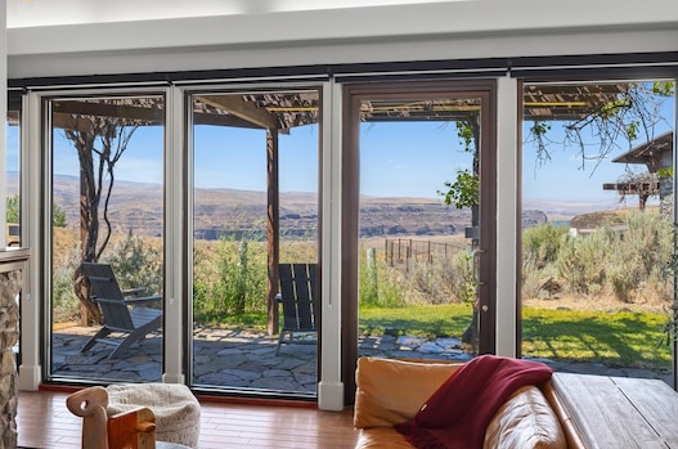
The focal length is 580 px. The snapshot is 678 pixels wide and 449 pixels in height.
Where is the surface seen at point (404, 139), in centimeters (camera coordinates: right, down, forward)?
(47, -60, 415)

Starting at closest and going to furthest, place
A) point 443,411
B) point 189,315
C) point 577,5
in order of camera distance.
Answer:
point 443,411, point 577,5, point 189,315

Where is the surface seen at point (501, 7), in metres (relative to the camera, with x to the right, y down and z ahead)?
(1.04, -1.40, 3.77)

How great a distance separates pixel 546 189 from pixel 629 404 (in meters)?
2.26

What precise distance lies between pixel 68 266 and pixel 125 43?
5.93 ft

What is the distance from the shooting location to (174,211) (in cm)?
434

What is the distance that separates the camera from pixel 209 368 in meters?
4.43

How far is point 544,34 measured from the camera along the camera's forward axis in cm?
387

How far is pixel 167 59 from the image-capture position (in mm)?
4302

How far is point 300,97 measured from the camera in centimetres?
425

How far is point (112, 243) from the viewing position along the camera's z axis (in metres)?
4.53

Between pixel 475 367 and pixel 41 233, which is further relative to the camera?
pixel 41 233

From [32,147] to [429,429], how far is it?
148 inches

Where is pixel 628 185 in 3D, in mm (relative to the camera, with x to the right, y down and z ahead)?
(1930, -257, 3912)

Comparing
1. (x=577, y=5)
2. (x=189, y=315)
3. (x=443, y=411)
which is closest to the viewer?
(x=443, y=411)

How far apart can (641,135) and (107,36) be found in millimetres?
3775

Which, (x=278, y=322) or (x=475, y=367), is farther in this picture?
(x=278, y=322)

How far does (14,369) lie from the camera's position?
3.46 meters

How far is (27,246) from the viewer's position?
14.8 ft

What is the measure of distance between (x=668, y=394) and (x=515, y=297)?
75.2 inches

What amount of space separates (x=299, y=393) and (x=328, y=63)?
2381 mm

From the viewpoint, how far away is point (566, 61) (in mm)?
3811

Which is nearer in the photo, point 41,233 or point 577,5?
point 577,5
